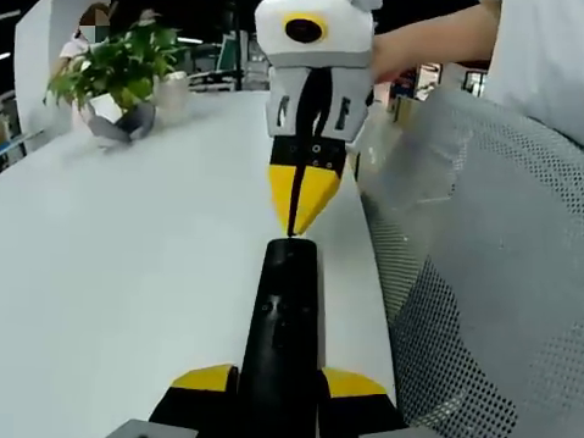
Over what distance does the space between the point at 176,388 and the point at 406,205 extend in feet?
0.711

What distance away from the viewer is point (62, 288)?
14.7 centimetres

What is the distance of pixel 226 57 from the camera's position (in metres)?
1.396

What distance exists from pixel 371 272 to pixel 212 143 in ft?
1.240

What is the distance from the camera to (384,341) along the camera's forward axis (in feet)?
0.462

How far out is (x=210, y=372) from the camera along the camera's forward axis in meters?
0.089

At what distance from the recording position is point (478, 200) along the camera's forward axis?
13.9 centimetres

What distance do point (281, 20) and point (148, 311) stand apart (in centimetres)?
20.9

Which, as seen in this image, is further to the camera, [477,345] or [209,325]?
[209,325]

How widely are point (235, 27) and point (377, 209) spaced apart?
168.5 cm

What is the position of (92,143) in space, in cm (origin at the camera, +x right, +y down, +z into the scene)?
(-53.9, -22.1, 52.6)

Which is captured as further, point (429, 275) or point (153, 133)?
point (153, 133)

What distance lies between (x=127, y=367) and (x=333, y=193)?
17.4 centimetres

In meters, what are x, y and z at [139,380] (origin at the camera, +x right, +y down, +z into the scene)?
(-0.086, 0.090, 0.106)

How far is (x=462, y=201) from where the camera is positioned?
153 millimetres

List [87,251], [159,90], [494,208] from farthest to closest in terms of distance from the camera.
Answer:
[159,90], [87,251], [494,208]

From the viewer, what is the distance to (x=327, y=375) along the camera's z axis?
0.309 feet

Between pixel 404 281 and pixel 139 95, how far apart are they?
0.637m

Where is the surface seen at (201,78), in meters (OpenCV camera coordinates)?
(-0.571, -0.928, 1.430)

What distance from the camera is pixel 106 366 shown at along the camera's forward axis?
0.349 ft

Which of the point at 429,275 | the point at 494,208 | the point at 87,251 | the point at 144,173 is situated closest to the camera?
the point at 494,208

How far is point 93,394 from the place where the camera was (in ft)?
0.289

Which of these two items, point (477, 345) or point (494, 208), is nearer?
point (477, 345)
